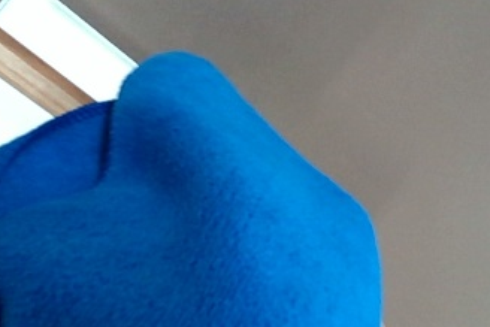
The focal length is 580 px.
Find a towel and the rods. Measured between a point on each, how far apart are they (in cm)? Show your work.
Towel: pixel (162, 269), depth ≈ 10.5 cm
Rods: pixel (12, 60), depth ≈ 20.7 cm
Gap in the image plane ≈ 8.6 cm
Depth gap = 20.7 - 10.5 = 10.2 cm
Distance = √(gap in the image plane² + depth gap²) = √(8.6² + 10.2²) = 13.3 cm
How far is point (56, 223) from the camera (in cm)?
11.8
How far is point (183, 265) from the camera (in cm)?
10.6
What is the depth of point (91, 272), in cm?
10.6
